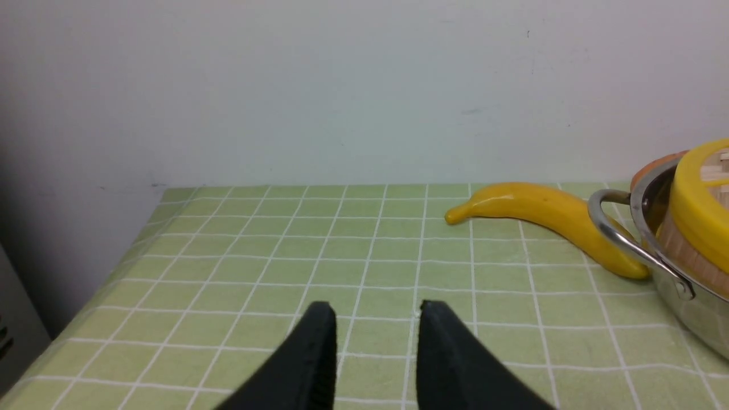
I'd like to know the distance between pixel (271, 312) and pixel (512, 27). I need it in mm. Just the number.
352
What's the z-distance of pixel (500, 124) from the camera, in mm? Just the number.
551
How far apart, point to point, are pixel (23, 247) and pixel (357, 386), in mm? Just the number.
617
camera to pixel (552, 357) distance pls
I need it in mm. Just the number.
348
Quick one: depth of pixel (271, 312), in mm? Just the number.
405
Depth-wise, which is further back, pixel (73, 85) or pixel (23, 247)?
pixel (23, 247)
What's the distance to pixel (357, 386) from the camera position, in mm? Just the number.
333
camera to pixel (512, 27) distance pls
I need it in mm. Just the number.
504
